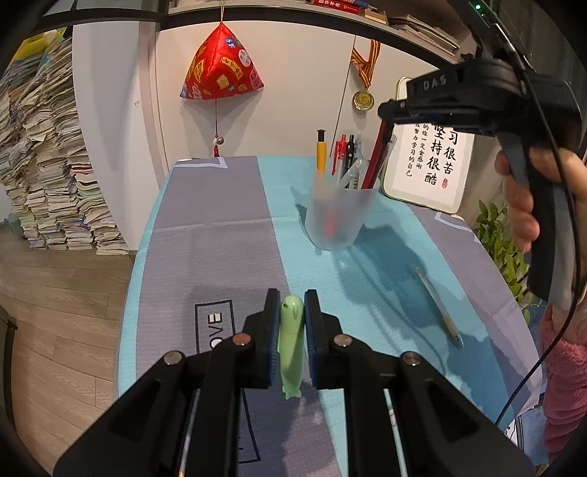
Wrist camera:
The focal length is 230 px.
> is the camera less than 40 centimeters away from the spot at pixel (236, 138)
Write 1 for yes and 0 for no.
0
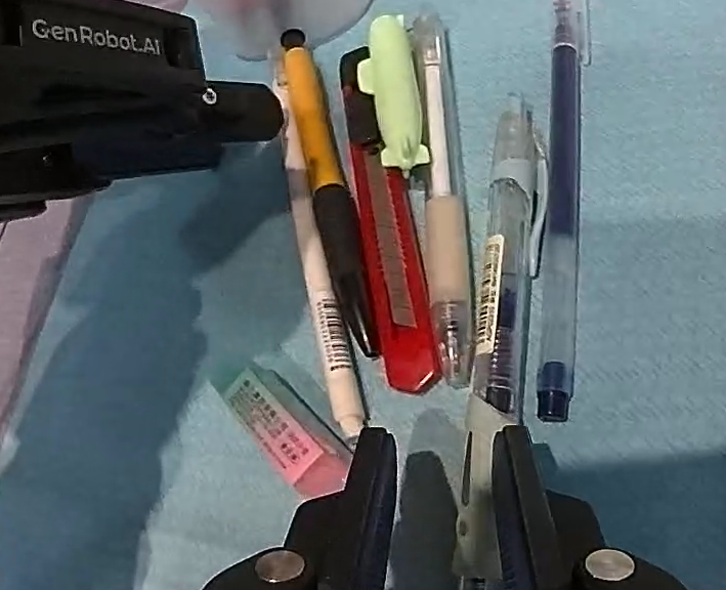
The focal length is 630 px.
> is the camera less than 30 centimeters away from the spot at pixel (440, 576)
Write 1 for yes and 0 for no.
1
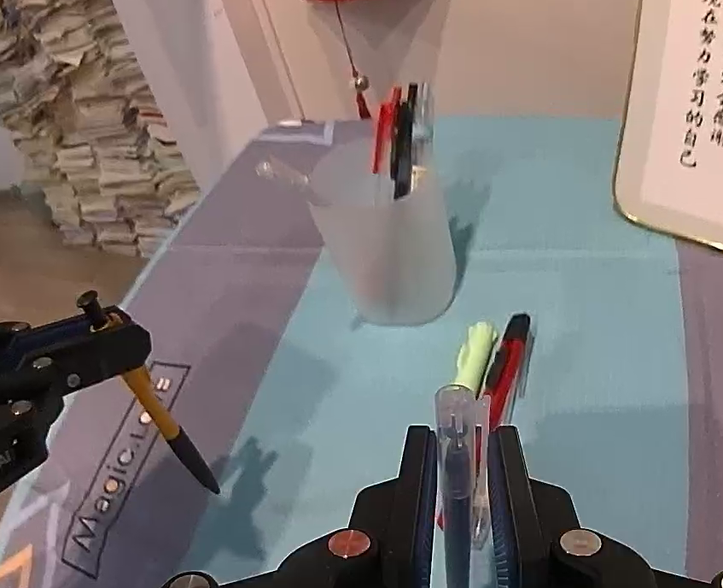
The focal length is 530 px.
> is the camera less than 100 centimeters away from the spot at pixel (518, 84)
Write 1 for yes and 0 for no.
1
